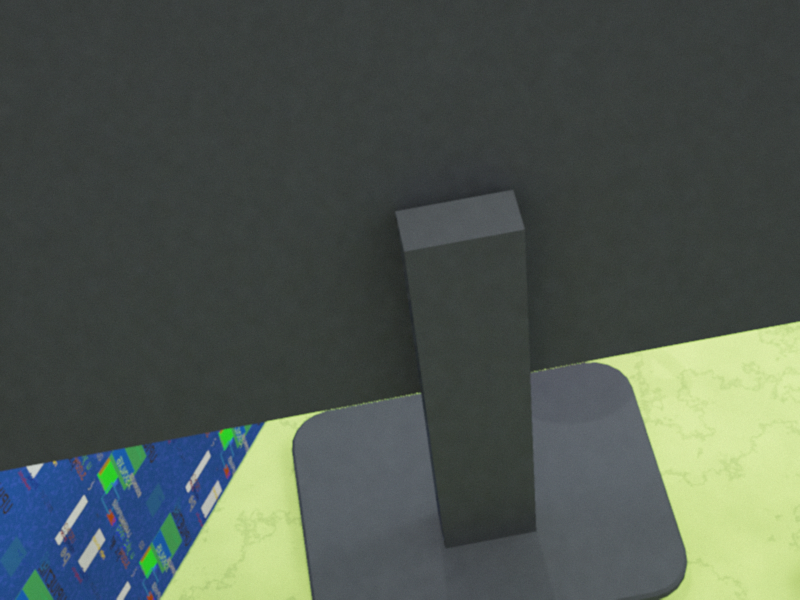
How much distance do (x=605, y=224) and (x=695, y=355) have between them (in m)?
0.270

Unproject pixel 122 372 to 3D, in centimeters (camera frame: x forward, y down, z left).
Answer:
(72.0, 3.6, 13.9)

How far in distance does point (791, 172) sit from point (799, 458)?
0.845ft

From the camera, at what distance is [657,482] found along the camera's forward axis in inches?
34.19

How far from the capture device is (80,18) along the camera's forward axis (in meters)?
0.552

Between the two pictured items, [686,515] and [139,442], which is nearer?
[139,442]

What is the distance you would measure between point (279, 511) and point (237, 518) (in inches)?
1.04

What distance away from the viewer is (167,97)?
58.9cm

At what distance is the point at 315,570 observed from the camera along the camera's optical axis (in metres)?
0.853

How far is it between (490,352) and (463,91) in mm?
153

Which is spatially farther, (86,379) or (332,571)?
(332,571)

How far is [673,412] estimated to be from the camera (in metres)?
0.911

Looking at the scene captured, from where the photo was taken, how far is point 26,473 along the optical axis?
114.4 centimetres

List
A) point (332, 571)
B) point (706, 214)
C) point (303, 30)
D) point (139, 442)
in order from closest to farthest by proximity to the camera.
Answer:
point (303, 30)
point (706, 214)
point (139, 442)
point (332, 571)

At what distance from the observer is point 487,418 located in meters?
0.756

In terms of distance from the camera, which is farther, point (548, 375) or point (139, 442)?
point (548, 375)

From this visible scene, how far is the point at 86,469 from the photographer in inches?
48.41

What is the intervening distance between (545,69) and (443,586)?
1.151 feet

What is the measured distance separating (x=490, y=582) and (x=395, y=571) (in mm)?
56

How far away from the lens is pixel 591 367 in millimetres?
926

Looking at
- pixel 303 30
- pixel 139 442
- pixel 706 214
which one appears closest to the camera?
pixel 303 30

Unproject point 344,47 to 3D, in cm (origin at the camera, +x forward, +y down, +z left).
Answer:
(58.3, -10.2, 2.2)

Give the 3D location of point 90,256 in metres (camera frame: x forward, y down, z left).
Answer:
(0.653, -0.020, 0.140)
